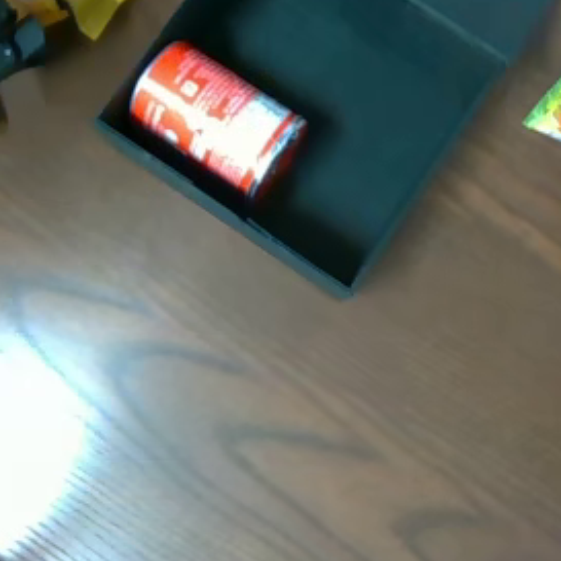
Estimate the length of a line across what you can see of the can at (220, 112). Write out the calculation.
Real span ≈ 5.9 cm
Edge pixels: (192, 155), (242, 80)
Apparent span = √((242 - 192)² + (155 - 80)²) = 90 px
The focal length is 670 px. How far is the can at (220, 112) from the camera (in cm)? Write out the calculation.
Depth = focal length · real span / apparent span = 670 · 5.9 / 90 = 43.9 cm
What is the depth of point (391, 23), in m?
0.458
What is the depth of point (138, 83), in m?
0.433
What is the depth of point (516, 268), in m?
0.486
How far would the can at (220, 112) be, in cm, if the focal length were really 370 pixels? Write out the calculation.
Depth = focal length · real span / apparent span = 370 · 5.9 / 90 = 24.3 cm
